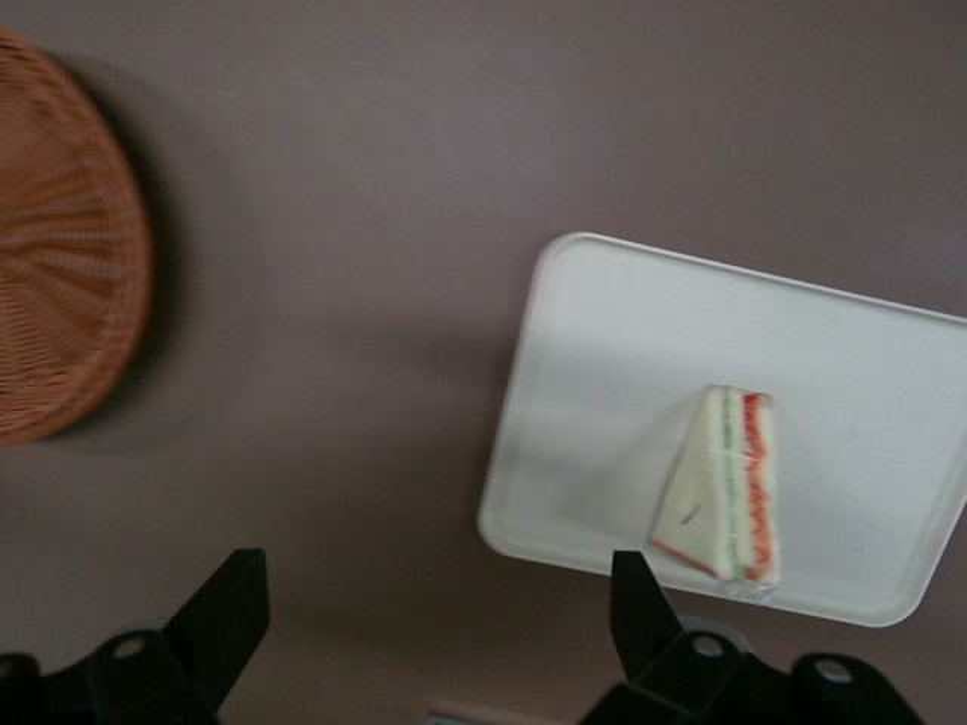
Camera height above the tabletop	0.442 metres
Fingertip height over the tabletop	0.296 metres
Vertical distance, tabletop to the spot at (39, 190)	0.018 metres
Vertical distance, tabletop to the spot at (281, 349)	0.000 metres
